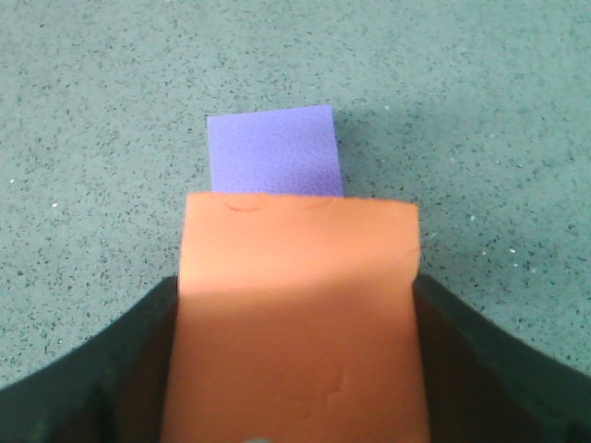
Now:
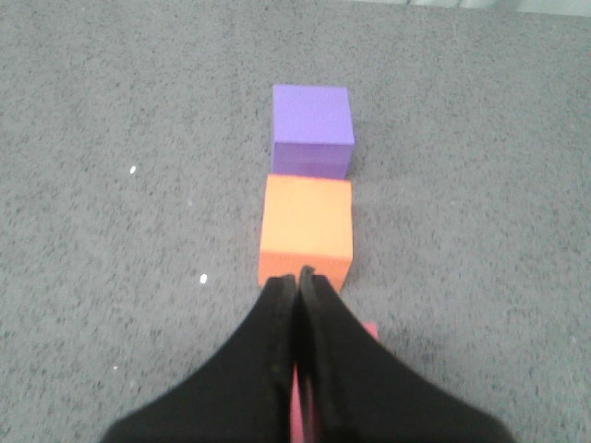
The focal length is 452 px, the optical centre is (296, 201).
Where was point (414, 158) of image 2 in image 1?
[452, 174]
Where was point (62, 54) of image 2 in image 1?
out of view
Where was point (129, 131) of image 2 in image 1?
[28, 182]
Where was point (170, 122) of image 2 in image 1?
[82, 157]
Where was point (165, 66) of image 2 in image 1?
[65, 52]
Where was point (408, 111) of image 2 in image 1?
[444, 81]
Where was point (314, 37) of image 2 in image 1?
out of view
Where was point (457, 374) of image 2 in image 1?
out of view
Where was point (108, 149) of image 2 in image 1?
[4, 218]
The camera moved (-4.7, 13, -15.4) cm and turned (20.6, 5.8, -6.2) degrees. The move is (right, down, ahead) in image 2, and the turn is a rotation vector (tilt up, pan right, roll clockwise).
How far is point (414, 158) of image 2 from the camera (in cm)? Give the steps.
Match in image 1: (452, 174)
Lens distortion: small
Corrected for the turn = (452, 174) rotated by (-20.6, -5.8, 6.2) degrees = (402, 354)
Disparity in y = 354 - 158 = 196 px
Pixels from centre = 354 - 201 = 153 px
Depth = (focal length * move down - pixels from centre * move ahead) / disparity = (452 * 13 - 153 * (-15.4)) / 196 = (5876 - (-2356.2)) / 196 = 8232.2 / 196 = 42.0 cm
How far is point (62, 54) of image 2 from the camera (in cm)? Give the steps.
Match in image 1: out of view, so can't triangulate
Depth by eye ~ 46.0 cm
